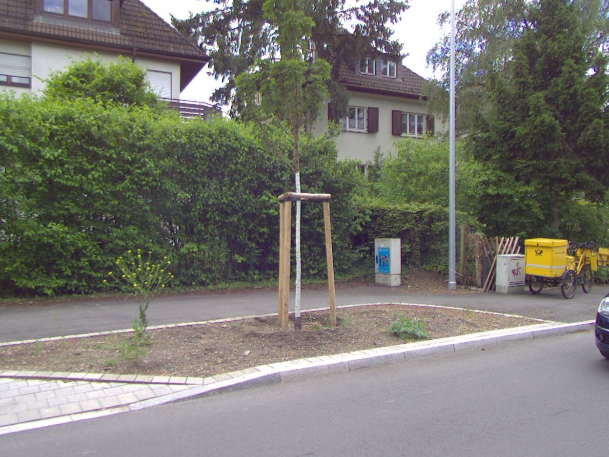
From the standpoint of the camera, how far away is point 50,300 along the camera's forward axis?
814 centimetres

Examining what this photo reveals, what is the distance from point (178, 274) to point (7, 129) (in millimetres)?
4324

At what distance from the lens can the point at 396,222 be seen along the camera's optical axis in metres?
12.8

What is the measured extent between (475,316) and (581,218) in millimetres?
9894

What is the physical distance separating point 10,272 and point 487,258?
1047 centimetres

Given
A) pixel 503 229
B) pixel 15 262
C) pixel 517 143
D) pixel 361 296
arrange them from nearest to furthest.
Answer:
pixel 15 262 < pixel 361 296 < pixel 517 143 < pixel 503 229

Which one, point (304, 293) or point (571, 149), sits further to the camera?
point (571, 149)

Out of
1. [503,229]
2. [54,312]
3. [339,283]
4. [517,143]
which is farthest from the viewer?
[503,229]

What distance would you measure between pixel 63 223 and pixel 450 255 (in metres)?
8.70

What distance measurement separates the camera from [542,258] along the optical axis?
11096 millimetres

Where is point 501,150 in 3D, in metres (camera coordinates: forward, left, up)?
(14.52, -5.59, 2.16)

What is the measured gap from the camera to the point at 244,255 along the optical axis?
37.5 ft

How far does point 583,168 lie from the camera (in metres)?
14.0

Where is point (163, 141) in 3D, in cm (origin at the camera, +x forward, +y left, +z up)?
(946, 287, 169)

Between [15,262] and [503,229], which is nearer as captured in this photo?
[15,262]

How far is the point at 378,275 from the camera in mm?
12450

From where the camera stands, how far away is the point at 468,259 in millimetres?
13451

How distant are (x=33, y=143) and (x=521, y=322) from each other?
340 inches

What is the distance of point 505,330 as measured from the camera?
23.6 ft

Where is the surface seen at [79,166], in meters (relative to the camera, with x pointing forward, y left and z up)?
(8.66, 4.26, 1.13)

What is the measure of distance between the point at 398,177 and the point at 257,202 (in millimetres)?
4952

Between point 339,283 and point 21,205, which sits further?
point 339,283

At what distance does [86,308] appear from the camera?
7.55 metres
